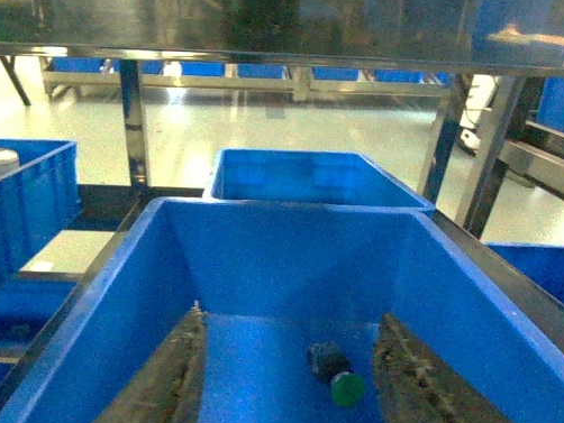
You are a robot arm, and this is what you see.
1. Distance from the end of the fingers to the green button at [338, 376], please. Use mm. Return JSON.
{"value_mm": 411}
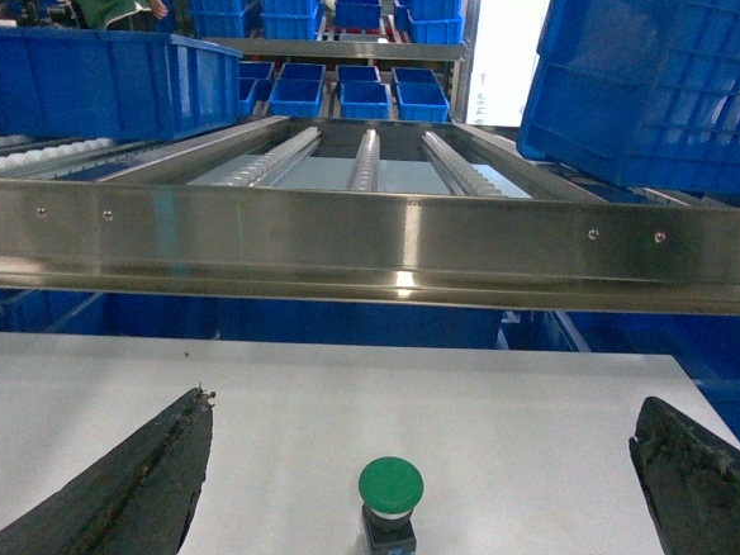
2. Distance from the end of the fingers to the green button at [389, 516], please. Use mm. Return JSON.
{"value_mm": 203}
